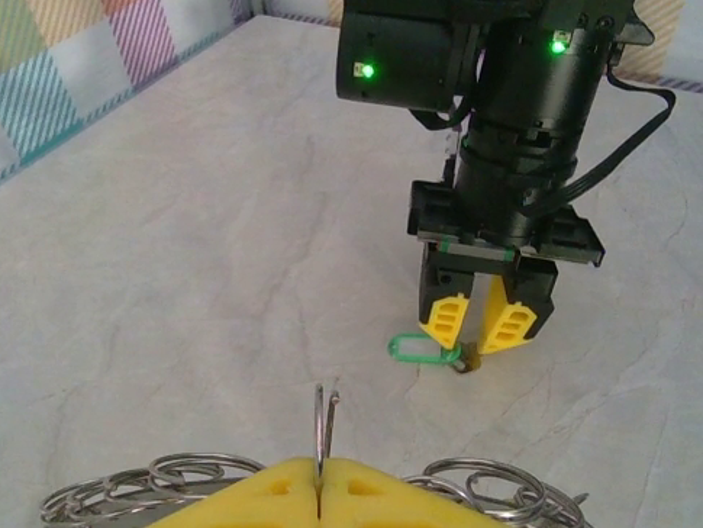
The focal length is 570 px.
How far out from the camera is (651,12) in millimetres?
625

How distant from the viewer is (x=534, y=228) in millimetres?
295

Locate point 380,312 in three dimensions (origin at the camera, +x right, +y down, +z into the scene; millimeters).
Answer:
(21, 36, 418)

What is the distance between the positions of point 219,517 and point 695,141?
0.602 meters

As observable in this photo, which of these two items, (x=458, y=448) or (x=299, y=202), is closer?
(x=458, y=448)

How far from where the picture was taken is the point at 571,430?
347 millimetres

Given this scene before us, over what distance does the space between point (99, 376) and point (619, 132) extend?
1.681 ft

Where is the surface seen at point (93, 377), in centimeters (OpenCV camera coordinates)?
(-18.2, 8.0, 38.7)

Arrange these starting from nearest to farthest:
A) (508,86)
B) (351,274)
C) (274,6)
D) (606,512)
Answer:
(508,86), (606,512), (351,274), (274,6)

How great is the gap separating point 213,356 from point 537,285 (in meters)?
0.221

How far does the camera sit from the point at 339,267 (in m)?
0.453

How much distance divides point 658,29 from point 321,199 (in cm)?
42.2

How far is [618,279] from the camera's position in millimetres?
431

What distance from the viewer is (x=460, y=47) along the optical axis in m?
0.259

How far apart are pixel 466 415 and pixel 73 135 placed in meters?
0.562

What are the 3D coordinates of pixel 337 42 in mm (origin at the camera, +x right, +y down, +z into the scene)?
(-19, -287, 742)

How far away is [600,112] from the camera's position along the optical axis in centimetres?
59.1

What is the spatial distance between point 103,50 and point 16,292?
35.3cm

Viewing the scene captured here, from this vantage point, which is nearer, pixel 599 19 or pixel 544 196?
pixel 599 19

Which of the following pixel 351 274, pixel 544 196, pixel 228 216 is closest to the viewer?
pixel 544 196

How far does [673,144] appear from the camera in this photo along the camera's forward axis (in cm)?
54.6

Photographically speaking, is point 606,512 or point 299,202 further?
point 299,202

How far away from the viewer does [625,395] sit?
0.362 m
